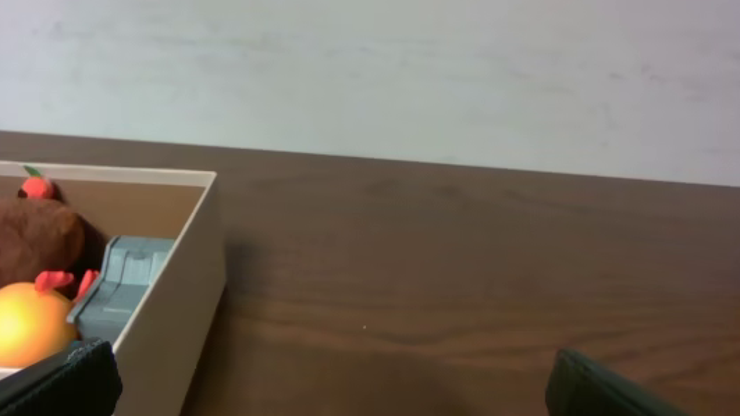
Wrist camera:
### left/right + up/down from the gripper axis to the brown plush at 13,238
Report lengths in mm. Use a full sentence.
The gripper should go 193 millimetres to the left and 56 millimetres down.

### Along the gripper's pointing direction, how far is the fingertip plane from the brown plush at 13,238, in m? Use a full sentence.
The brown plush at 13,238 lies ahead of the gripper tips, along the gripper axis, by 0.172 metres.

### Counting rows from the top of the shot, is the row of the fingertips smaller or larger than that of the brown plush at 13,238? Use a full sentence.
The row number is larger for the fingertips.

